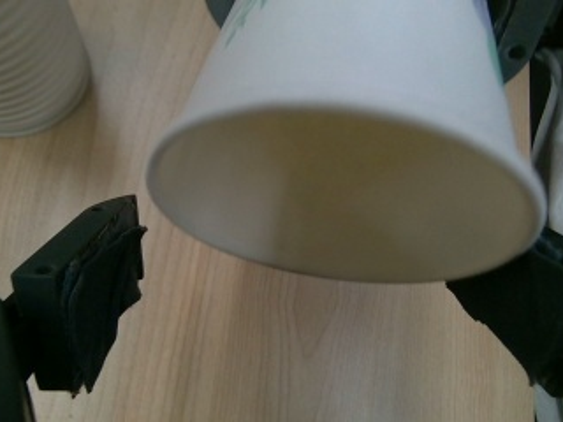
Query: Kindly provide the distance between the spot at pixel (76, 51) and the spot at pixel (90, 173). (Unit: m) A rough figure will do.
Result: About 0.05 m.
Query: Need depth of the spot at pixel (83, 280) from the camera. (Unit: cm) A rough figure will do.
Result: About 7 cm.
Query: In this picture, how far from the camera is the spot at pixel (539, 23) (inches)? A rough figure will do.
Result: About 3 in.
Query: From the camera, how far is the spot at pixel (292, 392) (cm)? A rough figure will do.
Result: About 18 cm.
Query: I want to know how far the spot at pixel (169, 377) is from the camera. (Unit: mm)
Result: About 166 mm.
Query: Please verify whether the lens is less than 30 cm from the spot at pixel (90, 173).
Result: Yes.
